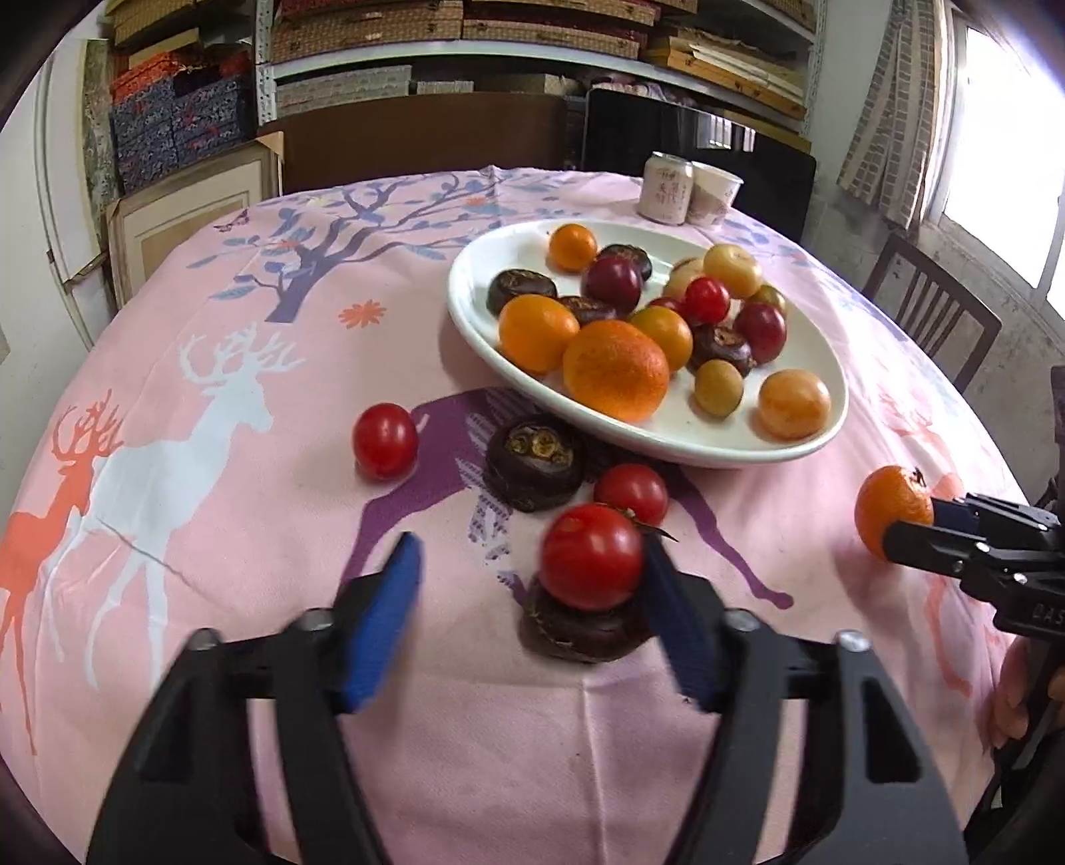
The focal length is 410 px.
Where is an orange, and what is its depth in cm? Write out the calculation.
Position in the image: (616, 370)
Opposite edges: (569, 343), (664, 396)
Size in the image = √((664 - 569)² + (396 - 343)²) = 109 px
True size ≈ 4.6 cm
Distance = focal length · true size / size in the image = 410 · 4.6 / 109 = 17.3 cm
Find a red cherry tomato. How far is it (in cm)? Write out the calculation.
Position in the image: (593, 547)
Opposite edges: (540, 554), (642, 560)
Size in the image = √((642 - 540)² + (560 - 554)²) = 102 px
True size ≈ 2.7 cm
Distance = focal length · true size / size in the image = 410 · 2.7 / 102 = 10.9 cm
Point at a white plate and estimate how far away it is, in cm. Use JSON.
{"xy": [490, 253], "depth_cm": 25.6}
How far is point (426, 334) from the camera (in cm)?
23.5
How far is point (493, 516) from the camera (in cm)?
15.9
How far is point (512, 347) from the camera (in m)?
0.191
